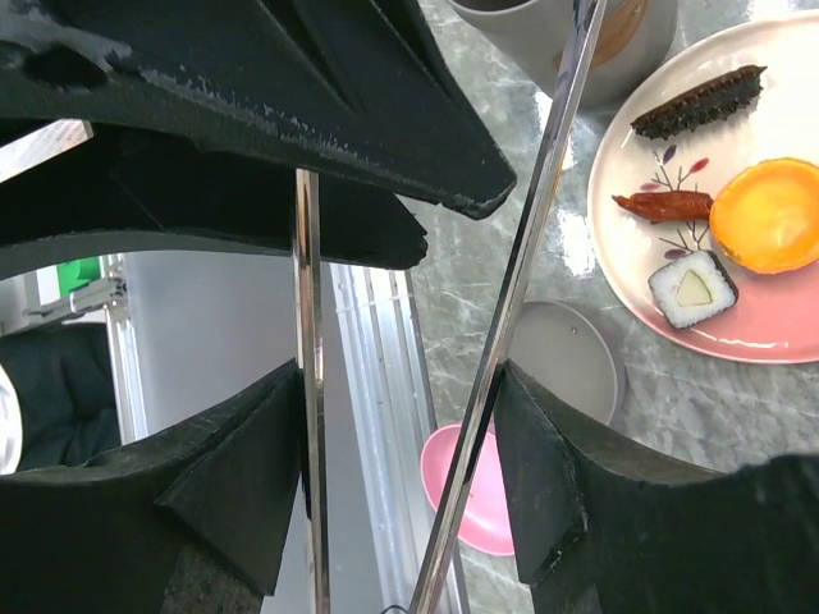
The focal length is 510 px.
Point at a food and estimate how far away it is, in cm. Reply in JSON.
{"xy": [721, 96], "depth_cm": 30.2}
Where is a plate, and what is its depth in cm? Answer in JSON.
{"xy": [772, 326], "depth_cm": 30.6}
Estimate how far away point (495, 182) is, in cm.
10.3
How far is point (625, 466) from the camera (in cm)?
7.0
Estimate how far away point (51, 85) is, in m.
0.07
